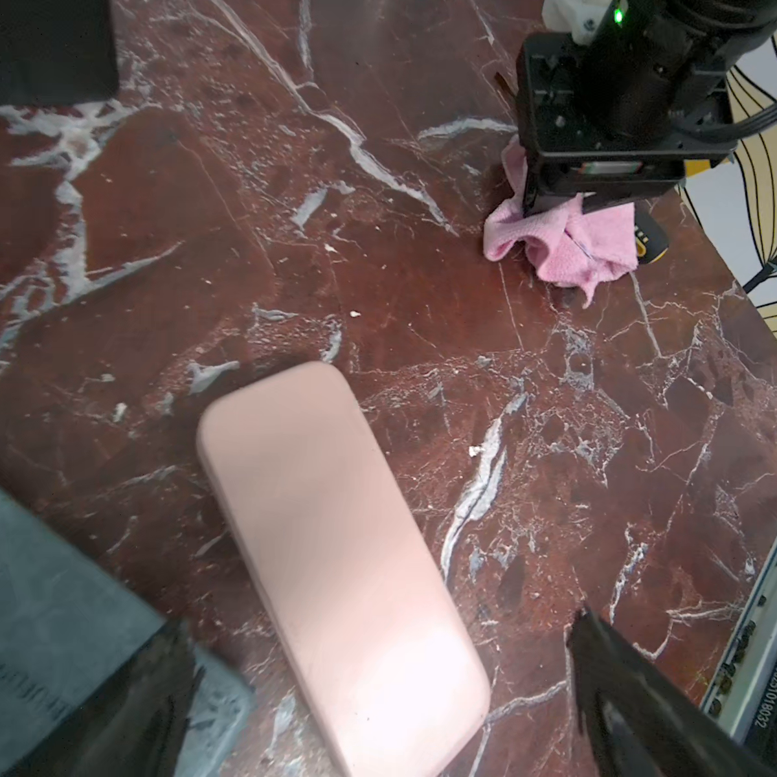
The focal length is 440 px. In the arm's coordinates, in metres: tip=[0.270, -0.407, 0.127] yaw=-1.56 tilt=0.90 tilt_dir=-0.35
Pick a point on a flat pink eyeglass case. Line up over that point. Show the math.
Flat pink eyeglass case: at (334, 537)
Going straight down, the gripper lands at: (294, 599)
Gap right in the image: about 0.015 m
Gap up in the image: about 0.022 m
Image right, in the arm's axes = (cos(yaw), sin(yaw)) = (cos(-1.56), sin(-1.56)) = (0.011, -1.000)
Image up, in the arm's axes = (-sin(yaw), cos(yaw)) = (1.000, 0.011)
Move = gap right * image right + gap up * image up = 0.015 * (0.011, -1.000) + 0.022 * (1.000, 0.011) = (0.022, -0.015) m
Goal = tip + move = (0.270, -0.407) + (0.022, -0.015) = (0.292, -0.422) m
Length of the move = sqrt(0.022^2 + (-0.015)^2) = 0.027 m
Lined up before the move (within 0.02 m)? 0.027 >= 0.02, so no
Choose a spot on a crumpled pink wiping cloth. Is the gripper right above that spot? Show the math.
Crumpled pink wiping cloth: at (569, 252)
Going straight down, the gripper lands at: (294, 599)
Gap right in the image: about 0.171 m
Gap up in the image: about 0.195 m
Image right, in the arm's axes = (cos(yaw), sin(yaw)) = (cos(-1.56), sin(-1.56)) = (0.011, -1.000)
Image up, in the arm's axes = (-sin(yaw), cos(yaw)) = (1.000, 0.011)
Move = gap right * image right + gap up * image up = 0.171 * (0.011, -1.000) + 0.195 * (1.000, 0.011) = (0.197, -0.169) m
Goal = tip + move = (0.270, -0.407) + (0.197, -0.169) = (0.467, -0.576) m
Length of the move = sqrt(0.197^2 + (-0.169)^2) = 0.260 m
Lined up (within 0.02 m)? 0.260 >= 0.02, so no
